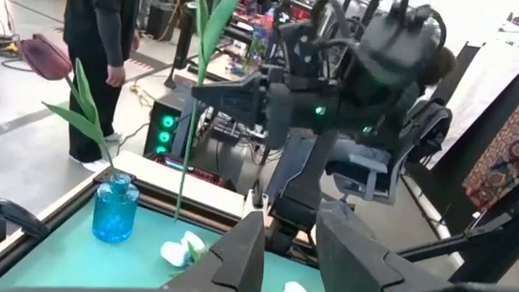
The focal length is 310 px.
Query: I need to know whether the dark red tulip @ 48,61 is less than 7 inches from the hand's fingertips. True or false?
Result: False.
Query: Would the long green leaf @ 74,118 remain out ahead of the end effector after it moves 20 inches forward? True or false?
Result: False.
Query: For the long green leaf @ 74,118, what's the left/right correction for the gripper in inches? Digits only. Positive means right.
Result: -9.3
